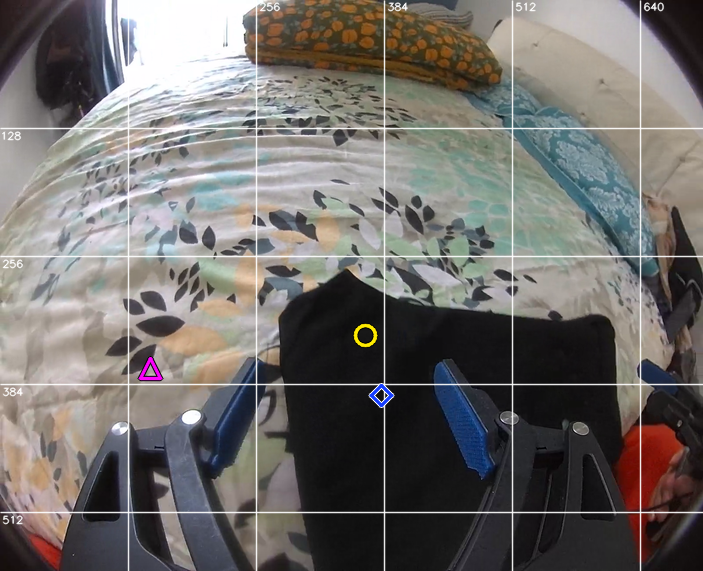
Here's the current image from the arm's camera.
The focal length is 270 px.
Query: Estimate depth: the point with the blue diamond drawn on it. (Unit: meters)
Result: 0.168
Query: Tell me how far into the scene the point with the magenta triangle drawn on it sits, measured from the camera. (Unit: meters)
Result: 0.166
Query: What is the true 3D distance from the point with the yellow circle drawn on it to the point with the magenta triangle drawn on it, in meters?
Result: 0.171
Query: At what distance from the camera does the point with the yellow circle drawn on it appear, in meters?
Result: 0.185
